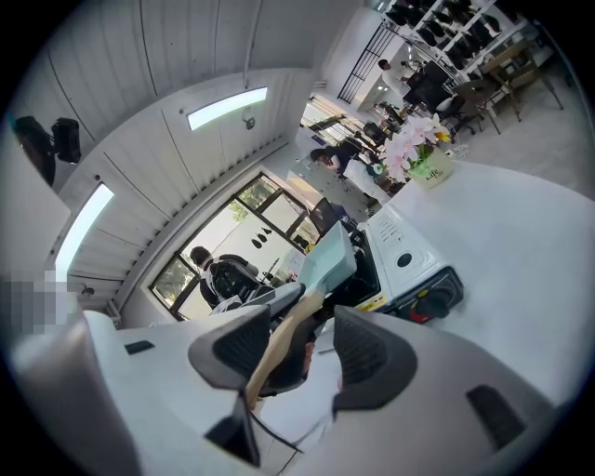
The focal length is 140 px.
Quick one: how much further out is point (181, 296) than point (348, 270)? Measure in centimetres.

about 189 cm

